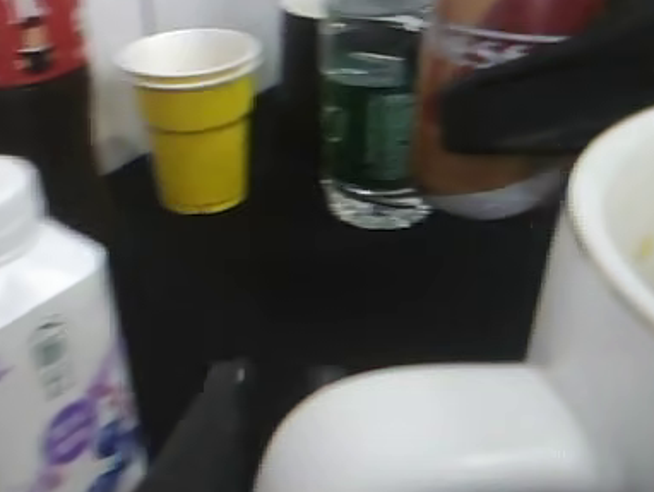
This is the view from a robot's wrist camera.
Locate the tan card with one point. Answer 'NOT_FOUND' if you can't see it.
NOT_FOUND
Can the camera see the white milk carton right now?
yes
